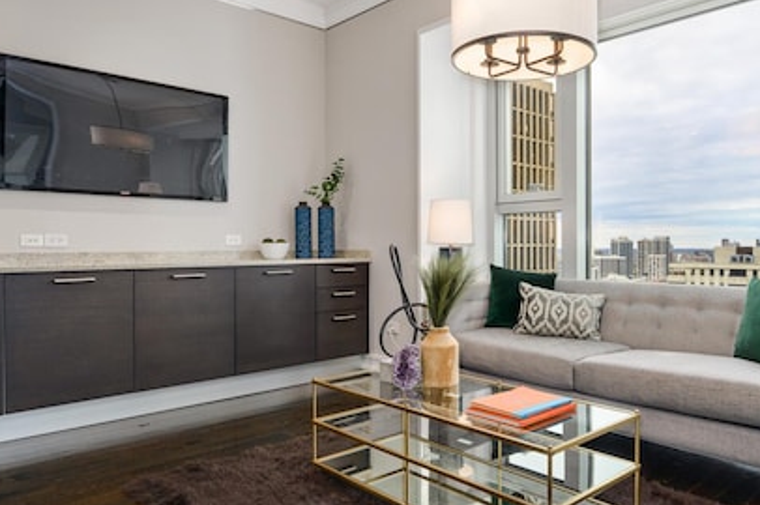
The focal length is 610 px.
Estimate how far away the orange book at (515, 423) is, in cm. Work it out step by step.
Endpoints: (467, 415), (575, 412)
Physical span ≈ 34.8 cm
Span in pixels = √((575 - 467)² + (415 - 412)²) = 108 px
Distance from the camera = focal length · physical span / span in pixels = 610 · 34.8 / 108 = 196.6 cm
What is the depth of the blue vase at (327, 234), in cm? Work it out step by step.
Endpoints: (326, 204), (326, 258)
Physical span ≈ 39.5 cm
Span in pixels = 258 - 204 = 54 px
Distance from the camera = focal length · physical span / span in pixels = 610 · 39.5 / 54 = 446.2 cm
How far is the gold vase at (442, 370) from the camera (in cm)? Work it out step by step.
Endpoints: (440, 327), (439, 404)
Physical span ≈ 30.6 cm
Span in pixels = √((440 - 439)² + (404 - 327)²) = 77 px
Distance from the camera = focal length · physical span / span in pixels = 610 · 30.6 / 77 = 242.4 cm
